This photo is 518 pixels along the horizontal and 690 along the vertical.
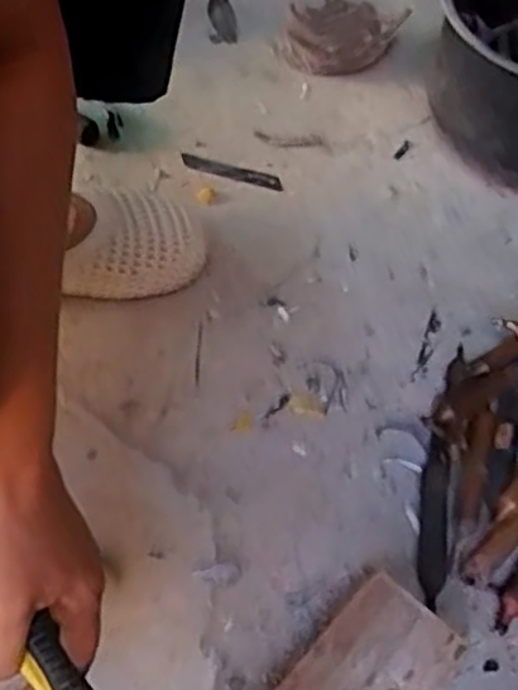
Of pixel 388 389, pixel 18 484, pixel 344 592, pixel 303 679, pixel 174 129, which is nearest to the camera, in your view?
pixel 18 484

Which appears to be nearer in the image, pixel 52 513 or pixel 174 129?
pixel 52 513

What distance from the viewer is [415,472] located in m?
0.61

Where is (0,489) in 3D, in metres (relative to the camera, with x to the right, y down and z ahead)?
(-0.123, 0.069, 0.385)

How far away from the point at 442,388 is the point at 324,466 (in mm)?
117

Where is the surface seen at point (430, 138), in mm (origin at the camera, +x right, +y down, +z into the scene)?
(167, -203, 792)

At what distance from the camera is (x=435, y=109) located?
30.50 inches

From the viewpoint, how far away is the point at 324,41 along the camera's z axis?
2.605ft

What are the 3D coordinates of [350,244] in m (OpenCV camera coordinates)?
(0.081, -0.090, 0.721)

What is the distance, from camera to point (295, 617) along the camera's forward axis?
552mm

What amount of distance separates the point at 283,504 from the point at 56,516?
0.22 meters

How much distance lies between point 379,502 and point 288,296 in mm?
190

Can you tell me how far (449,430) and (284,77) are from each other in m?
0.42

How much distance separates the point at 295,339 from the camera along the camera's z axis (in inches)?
26.26

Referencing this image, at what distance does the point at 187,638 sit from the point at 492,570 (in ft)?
0.70

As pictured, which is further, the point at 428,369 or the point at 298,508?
the point at 428,369

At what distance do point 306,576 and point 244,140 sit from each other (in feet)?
1.37

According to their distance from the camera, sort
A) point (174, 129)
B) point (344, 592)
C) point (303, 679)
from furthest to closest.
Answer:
point (174, 129), point (344, 592), point (303, 679)

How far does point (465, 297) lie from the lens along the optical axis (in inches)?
27.55

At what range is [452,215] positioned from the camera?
2.419 feet

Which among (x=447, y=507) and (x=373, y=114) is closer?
(x=447, y=507)

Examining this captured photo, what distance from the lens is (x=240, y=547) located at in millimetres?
567

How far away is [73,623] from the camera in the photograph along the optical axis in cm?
42.3
